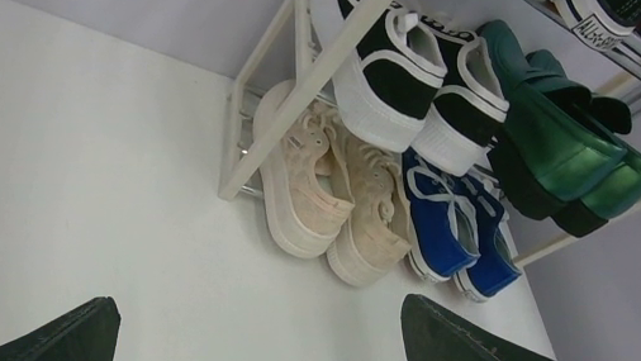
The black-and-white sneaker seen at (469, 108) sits 44.1 centimetres from the camera.
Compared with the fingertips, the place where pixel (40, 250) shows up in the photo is higher.
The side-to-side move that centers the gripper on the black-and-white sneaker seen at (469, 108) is 18.8 centimetres to the right.
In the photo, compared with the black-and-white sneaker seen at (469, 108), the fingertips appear lower.
